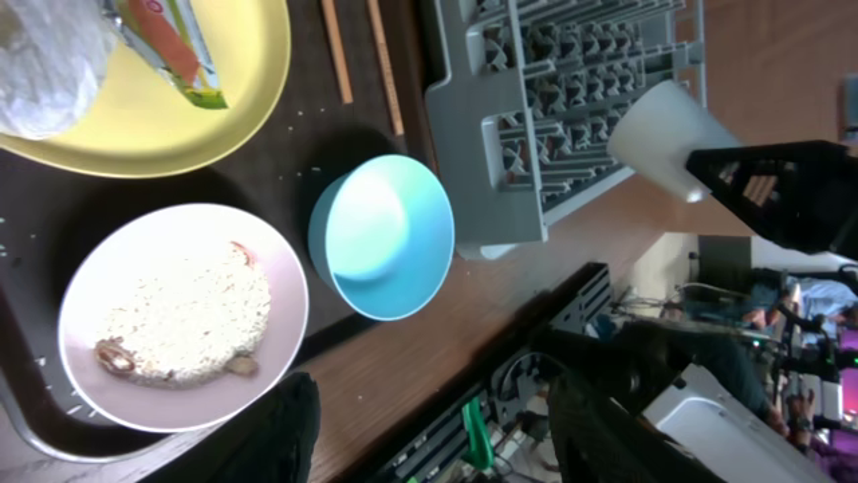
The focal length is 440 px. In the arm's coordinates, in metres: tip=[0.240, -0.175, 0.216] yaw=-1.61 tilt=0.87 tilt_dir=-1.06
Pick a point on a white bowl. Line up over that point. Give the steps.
White bowl: pixel (185, 227)
Spot straight below the gripper: (164, 288)
Offset right in the image ≈ 0.008 m
Offset up in the image ≈ 0.034 m
Image right, in the arm's axes = (cos(yaw), sin(yaw)) = (cos(-1.61), sin(-1.61)) = (-0.039, -0.999)
Image up, in the arm's axes = (-sin(yaw), cos(yaw)) = (0.999, -0.039)
Move = offset right × image right + offset up × image up = 0.008 × (-0.039, -0.999) + 0.034 × (0.999, -0.039) = (0.034, -0.009) m
New position = tip + move = (0.240, -0.175) + (0.034, -0.009) = (0.274, -0.184) m
Distance to move = √(0.034² + (-0.009)²) = 0.035 m
Lined up already (within 0.02 m)? 0.035 ≥ 0.02, so no
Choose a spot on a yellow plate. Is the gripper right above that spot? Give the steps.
Yellow plate: pixel (144, 136)
Spot straight below the gripper: (164, 288)
Offset right in the image ≈ -0.007 m
Offset up in the image ≈ 0.085 m
Image right, in the arm's axes = (cos(yaw), sin(yaw)) = (cos(-1.61), sin(-1.61)) = (-0.039, -0.999)
Image up, in the arm's axes = (-sin(yaw), cos(yaw)) = (0.999, -0.039)
Move = offset right × image right + offset up × image up = -0.007 × (-0.039, -0.999) + 0.085 × (0.999, -0.039) = (0.085, 0.004) m
New position = tip + move = (0.240, -0.175) + (0.085, 0.004) = (0.325, -0.171) m
Distance to move = √(0.085² + 0.004²) = 0.085 m
Lined up (within 0.02 m)? 0.085 ≥ 0.02, so no
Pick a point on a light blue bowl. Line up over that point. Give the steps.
Light blue bowl: pixel (382, 234)
Spot straight below the gripper: (164, 288)
Offset right in the image ≈ 0.161 m
Offset up in the image ≈ 0.028 m
Image right, in the arm's axes = (cos(yaw), sin(yaw)) = (cos(-1.61), sin(-1.61)) = (-0.039, -0.999)
Image up, in the arm's axes = (-sin(yaw), cos(yaw)) = (0.999, -0.039)
Move = offset right × image right + offset up × image up = 0.161 × (-0.039, -0.999) + 0.028 × (0.999, -0.039) = (0.022, -0.162) m
New position = tip + move = (0.240, -0.175) + (0.022, -0.162) = (0.262, -0.337) m
Distance to move = √(0.022² + (-0.162)²) = 0.163 m
Lined up already (within 0.02 m)? 0.163 ≥ 0.02, so no
